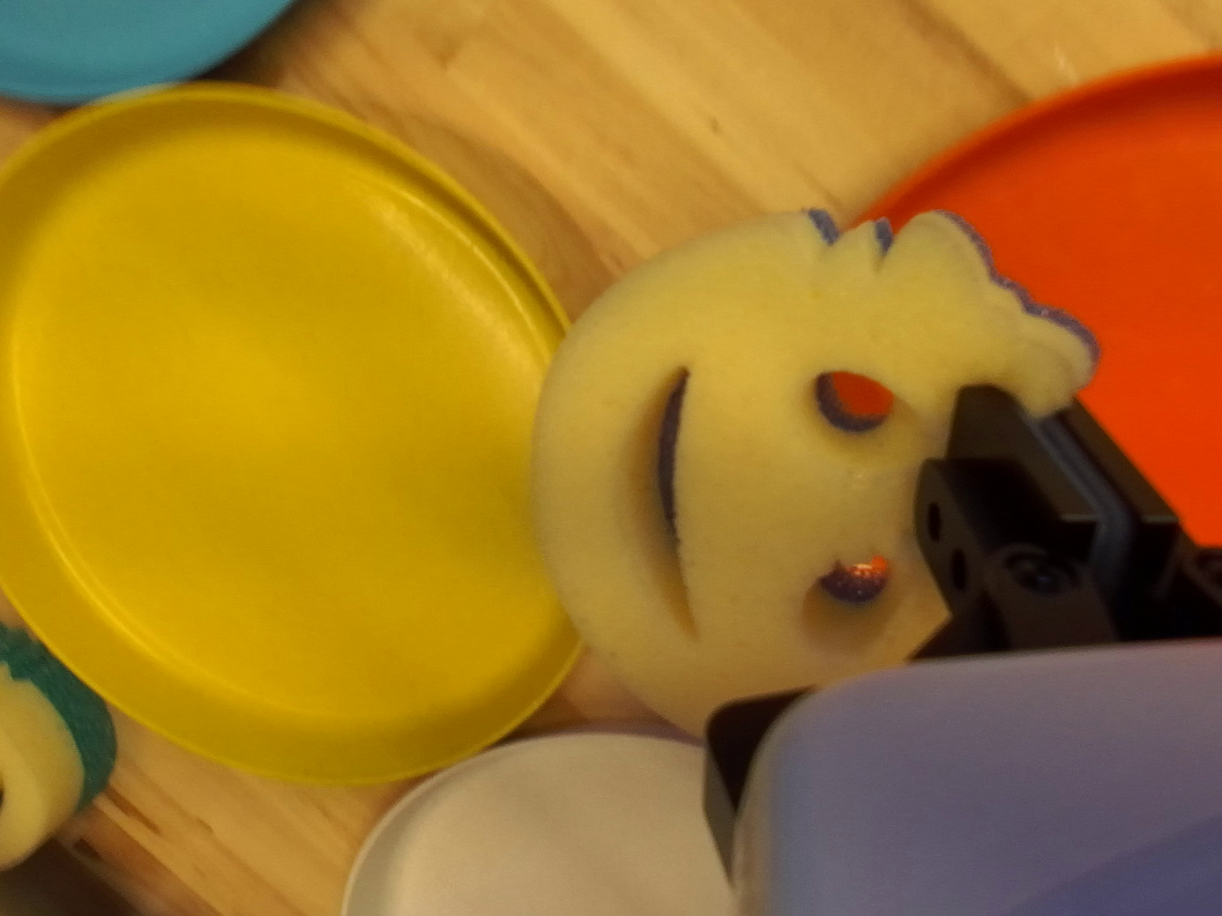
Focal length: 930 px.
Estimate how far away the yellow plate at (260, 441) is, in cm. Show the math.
True span ~ 24.4 cm
Edges: (241, 86), (262, 775)
Span in the image = sqrt((262 - 241)**2 + (775 - 86)**2) = 689 px
Distance = focal length * true span / span in the image = 930 * 24.4 / 689 = 32.9 cm
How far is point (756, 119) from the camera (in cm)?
26.5
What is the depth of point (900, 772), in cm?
6.9
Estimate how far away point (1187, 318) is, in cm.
25.4
